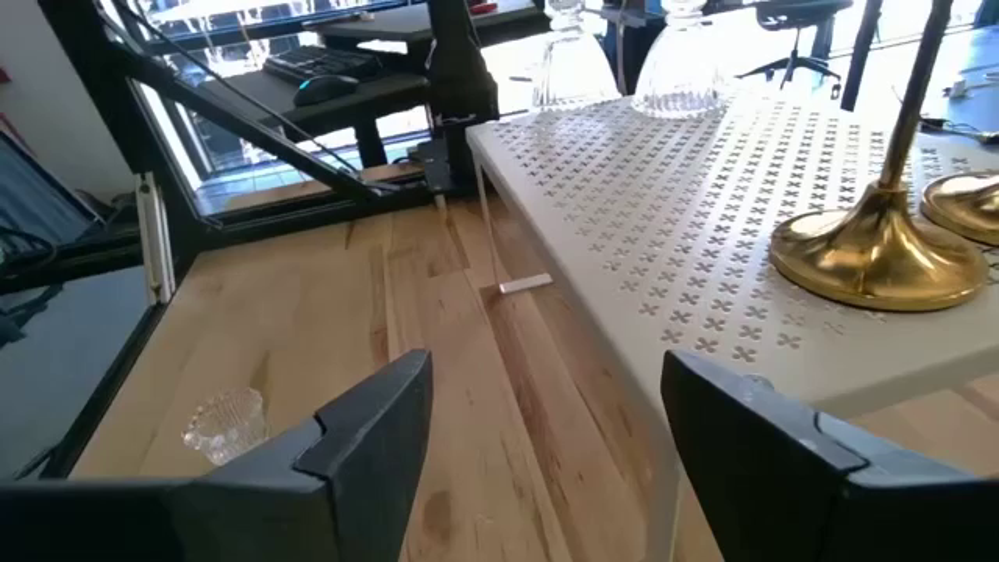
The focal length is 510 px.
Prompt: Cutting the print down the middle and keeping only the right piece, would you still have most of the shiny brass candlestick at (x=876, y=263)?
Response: Yes

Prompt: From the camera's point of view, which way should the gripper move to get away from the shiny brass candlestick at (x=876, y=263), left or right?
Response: Left

